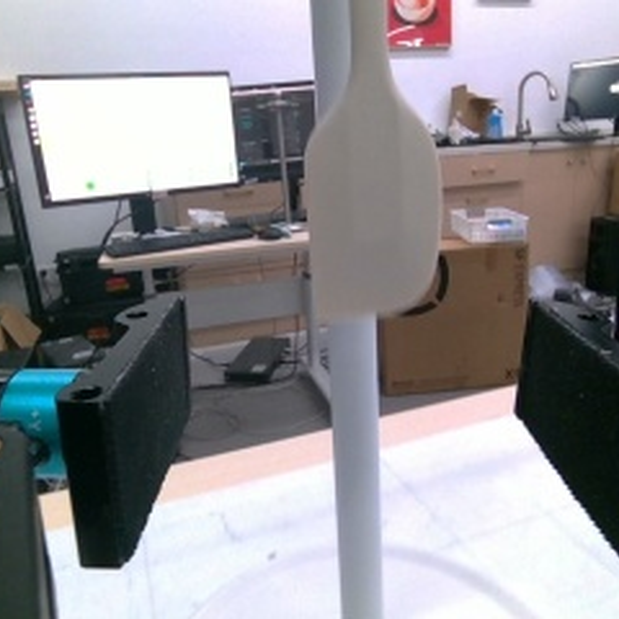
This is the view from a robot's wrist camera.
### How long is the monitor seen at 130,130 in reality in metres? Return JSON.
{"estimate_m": 0.6}

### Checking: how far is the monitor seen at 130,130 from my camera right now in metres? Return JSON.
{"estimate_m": 1.7}

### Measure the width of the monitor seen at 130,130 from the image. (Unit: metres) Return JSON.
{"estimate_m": 0.4}

